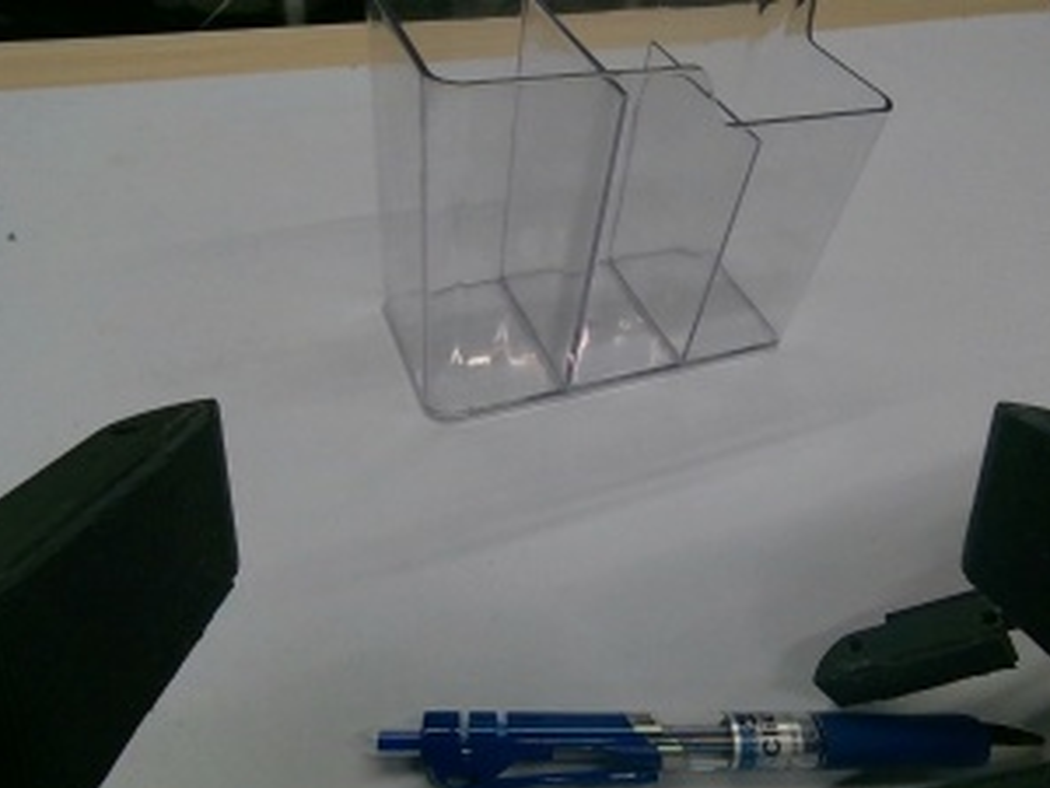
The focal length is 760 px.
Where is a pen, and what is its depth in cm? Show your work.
Position in the image: (491, 754)
Edges: (379, 752), (992, 752)
Size in the image = 992 - 379 = 613 px
True size ≈ 13.6 cm
Distance = focal length · true size / size in the image = 760 · 13.6 / 613 = 16.9 cm
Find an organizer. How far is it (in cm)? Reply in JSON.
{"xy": [617, 169], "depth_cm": 17.7}
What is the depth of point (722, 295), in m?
0.229
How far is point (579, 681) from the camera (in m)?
0.177
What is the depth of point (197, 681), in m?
0.166
